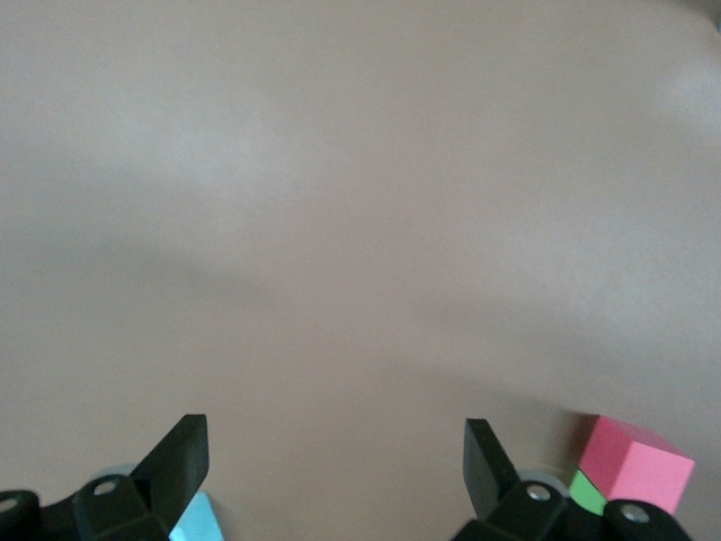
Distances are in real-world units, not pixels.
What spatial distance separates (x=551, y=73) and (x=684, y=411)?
36.4cm

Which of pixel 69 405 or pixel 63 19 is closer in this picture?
pixel 63 19

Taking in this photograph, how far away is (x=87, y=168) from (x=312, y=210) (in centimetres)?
23.3

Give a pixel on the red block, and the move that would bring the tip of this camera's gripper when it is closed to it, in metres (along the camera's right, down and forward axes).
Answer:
[635,462], offset (0.246, 0.100, 0.210)

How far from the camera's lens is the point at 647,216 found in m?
0.42

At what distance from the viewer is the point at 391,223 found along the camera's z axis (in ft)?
1.42

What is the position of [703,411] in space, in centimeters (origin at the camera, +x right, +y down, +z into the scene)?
(34.5, 13.9, 44.1)

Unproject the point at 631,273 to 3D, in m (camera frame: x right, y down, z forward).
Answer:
(0.265, -0.002, 0.429)

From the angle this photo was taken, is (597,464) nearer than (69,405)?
Yes

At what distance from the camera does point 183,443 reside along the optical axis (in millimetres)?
130

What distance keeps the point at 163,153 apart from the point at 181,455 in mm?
381

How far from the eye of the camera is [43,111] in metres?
0.43

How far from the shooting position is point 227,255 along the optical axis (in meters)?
0.44

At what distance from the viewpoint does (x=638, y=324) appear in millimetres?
434

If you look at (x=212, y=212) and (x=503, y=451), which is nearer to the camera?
(x=503, y=451)

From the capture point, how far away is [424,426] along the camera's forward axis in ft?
1.48

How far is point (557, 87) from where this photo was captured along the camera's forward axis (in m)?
0.41

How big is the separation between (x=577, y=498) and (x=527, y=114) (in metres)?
0.38
